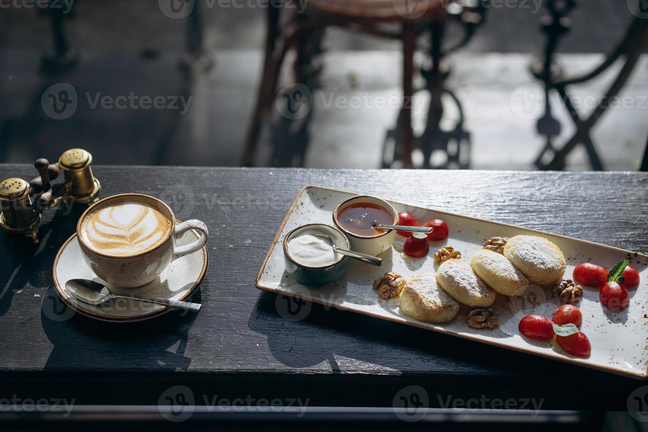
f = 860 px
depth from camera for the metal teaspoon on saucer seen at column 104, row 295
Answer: ~81.5 centimetres
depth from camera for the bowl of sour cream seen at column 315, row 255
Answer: ~83.7 centimetres
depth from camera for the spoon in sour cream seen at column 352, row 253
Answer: ~83.5 centimetres
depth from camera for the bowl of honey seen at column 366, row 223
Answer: ~88.1 centimetres
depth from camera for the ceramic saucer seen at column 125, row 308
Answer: ~81.2 centimetres
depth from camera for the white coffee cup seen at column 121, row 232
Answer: ~82.1 centimetres
